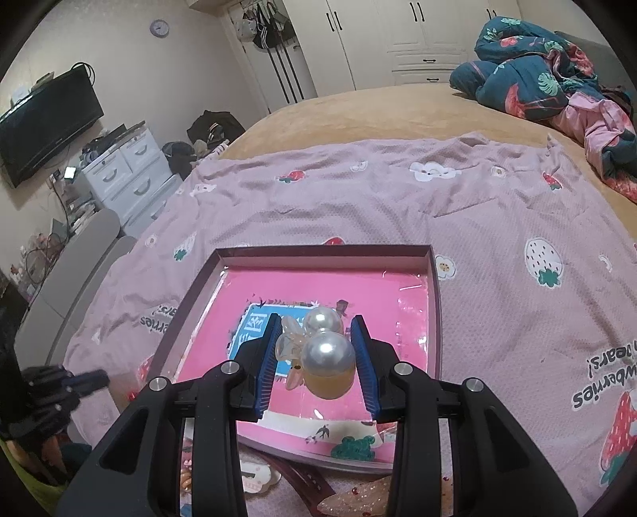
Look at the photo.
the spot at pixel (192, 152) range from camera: 61.3 inches
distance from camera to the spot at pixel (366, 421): 7.1 inches
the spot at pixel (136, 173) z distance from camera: 42.9 inches
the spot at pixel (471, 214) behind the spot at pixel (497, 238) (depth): 1.7 inches
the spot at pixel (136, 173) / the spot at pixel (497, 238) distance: 63.8 inches
